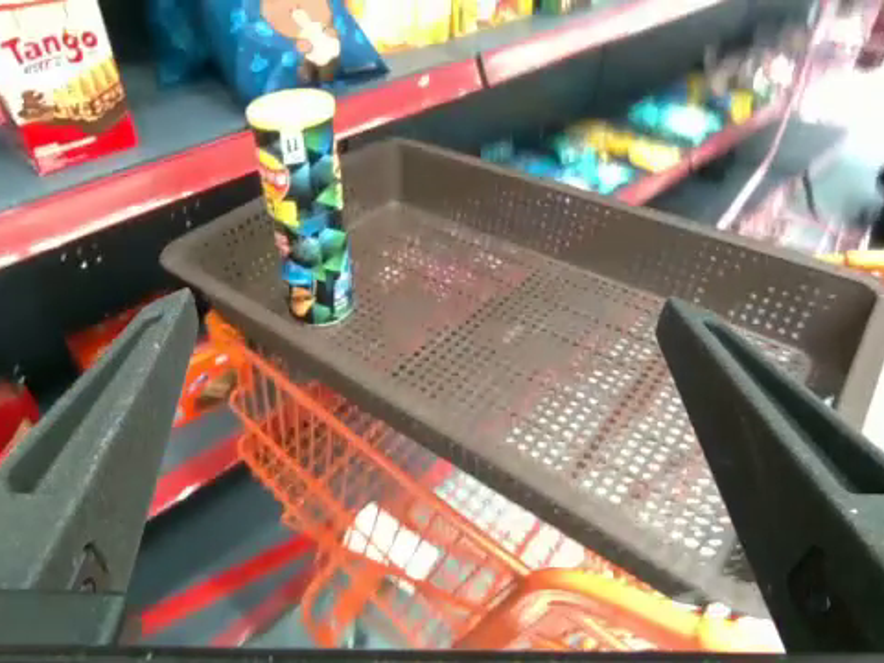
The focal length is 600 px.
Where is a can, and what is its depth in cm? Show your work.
Location: (315, 275)
Endpoints: (270, 211), (341, 204)
Size in the image = √((341 − 270)² + (211 − 204)²) = 71 px
Actual size ≈ 5.8 cm
Depth = focal length × actual size ÷ size in the image = 600 × 5.8 ÷ 71 = 49.0 cm
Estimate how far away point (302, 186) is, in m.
0.470
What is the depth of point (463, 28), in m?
0.878
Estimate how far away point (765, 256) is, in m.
0.486
